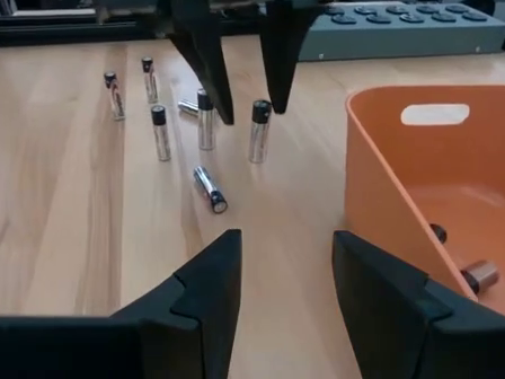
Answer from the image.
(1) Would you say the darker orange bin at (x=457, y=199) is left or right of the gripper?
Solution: right
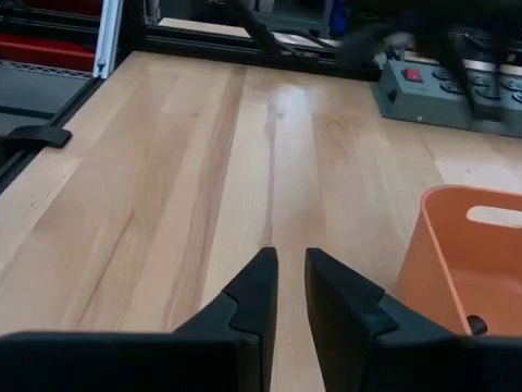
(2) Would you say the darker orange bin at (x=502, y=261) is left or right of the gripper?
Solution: right
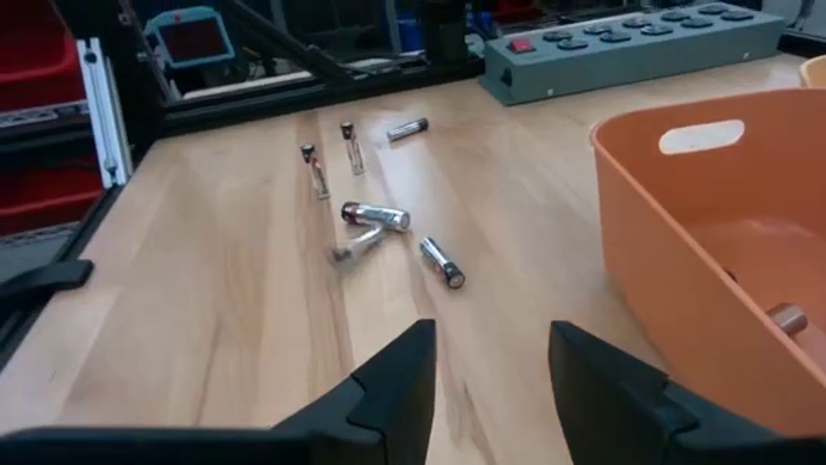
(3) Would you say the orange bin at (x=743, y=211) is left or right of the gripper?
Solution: right
